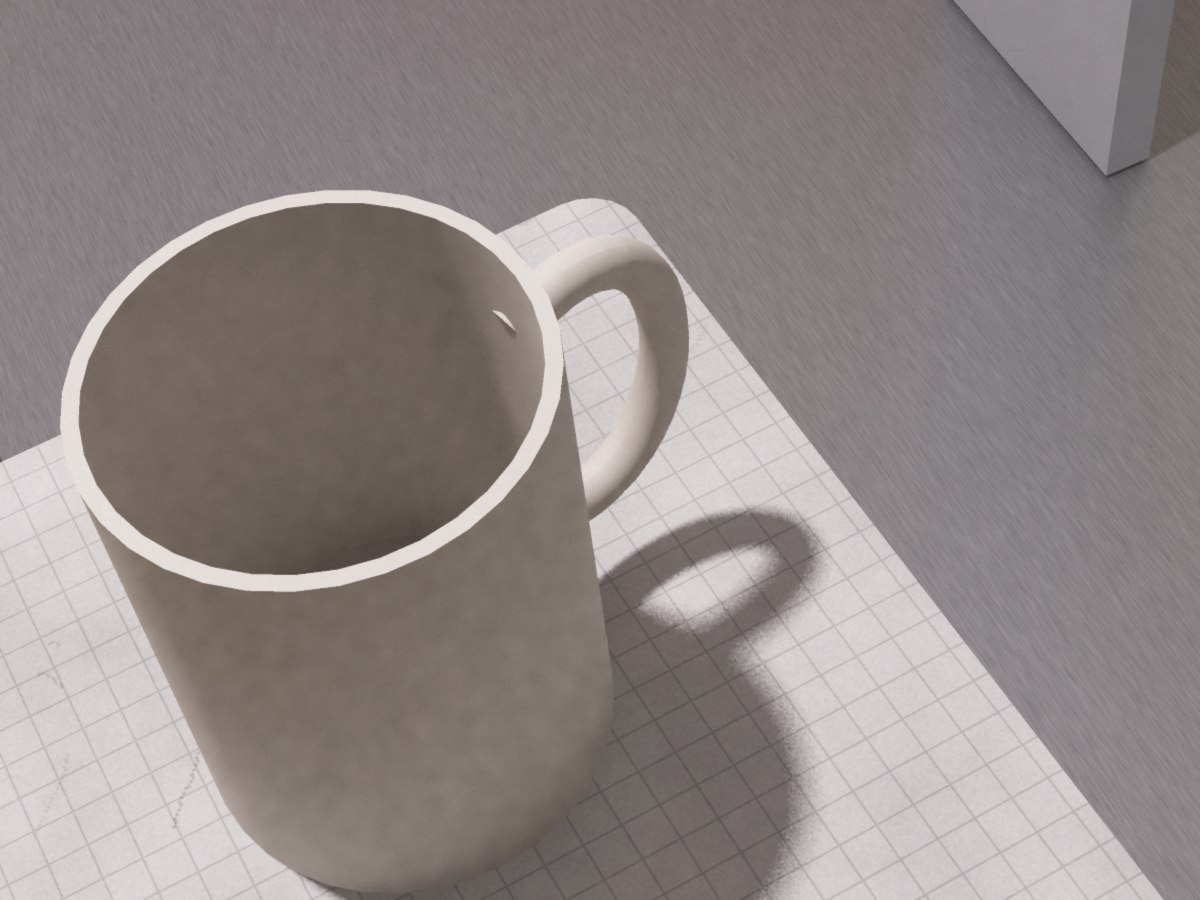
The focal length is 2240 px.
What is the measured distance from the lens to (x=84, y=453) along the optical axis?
0.364 m

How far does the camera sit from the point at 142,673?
0.465 meters

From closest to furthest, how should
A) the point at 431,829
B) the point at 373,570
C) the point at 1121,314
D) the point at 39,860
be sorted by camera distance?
the point at 373,570, the point at 431,829, the point at 39,860, the point at 1121,314

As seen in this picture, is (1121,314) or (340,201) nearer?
(340,201)

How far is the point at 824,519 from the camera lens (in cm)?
47.3

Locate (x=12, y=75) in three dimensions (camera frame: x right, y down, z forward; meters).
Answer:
(-0.506, -0.323, 1.935)

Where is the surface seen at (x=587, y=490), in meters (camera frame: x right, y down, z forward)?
(-0.002, 0.008, 0.447)

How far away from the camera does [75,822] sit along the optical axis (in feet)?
1.461

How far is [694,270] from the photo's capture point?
1742mm

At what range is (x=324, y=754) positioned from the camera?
386mm

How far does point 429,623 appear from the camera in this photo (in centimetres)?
36.0

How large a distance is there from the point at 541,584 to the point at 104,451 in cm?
7.8

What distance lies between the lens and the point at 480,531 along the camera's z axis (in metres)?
0.351

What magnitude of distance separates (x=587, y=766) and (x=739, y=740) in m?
0.031

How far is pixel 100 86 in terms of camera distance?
1.918 m

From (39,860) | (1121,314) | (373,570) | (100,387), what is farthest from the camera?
(1121,314)

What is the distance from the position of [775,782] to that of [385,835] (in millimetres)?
79

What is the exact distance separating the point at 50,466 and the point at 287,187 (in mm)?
1356

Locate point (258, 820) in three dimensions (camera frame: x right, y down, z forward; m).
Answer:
(-0.064, 0.070, 0.424)

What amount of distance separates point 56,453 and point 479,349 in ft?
0.441

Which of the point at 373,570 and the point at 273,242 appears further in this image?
the point at 273,242

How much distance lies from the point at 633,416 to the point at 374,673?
10.0 centimetres
